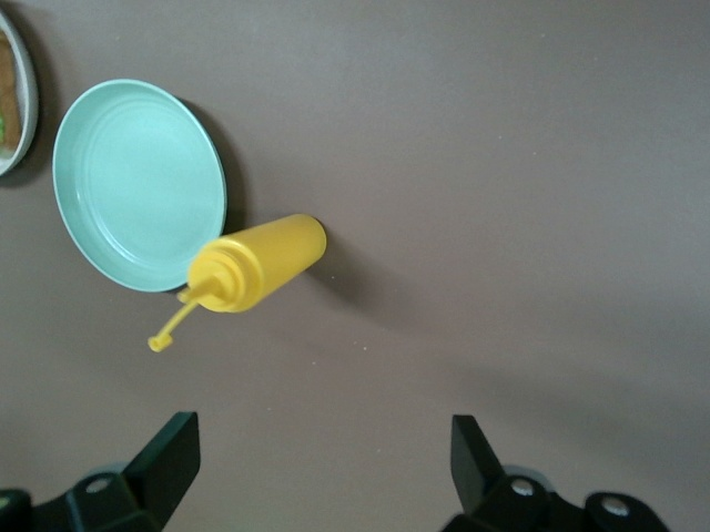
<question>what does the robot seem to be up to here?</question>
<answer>it looks like it's working with food and tableware on a table, though the gripper isn't holding anything yet.</answer>
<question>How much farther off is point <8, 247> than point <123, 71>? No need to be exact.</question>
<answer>0.10 metres, approximately.</answer>
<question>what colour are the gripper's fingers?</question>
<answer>the gripper's fingers are black.</answer>
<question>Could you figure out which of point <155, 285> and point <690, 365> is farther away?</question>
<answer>It's point <155, 285>.</answer>
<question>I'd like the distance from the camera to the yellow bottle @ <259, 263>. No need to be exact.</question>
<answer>0.26 metres, roughly.</answer>
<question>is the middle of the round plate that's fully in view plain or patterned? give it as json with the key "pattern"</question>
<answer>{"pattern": "plain"}</answer>
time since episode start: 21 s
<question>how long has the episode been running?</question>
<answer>21 seconds</answer>
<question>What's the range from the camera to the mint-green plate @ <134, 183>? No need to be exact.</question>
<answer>Maybe 0.43 metres.</answer>
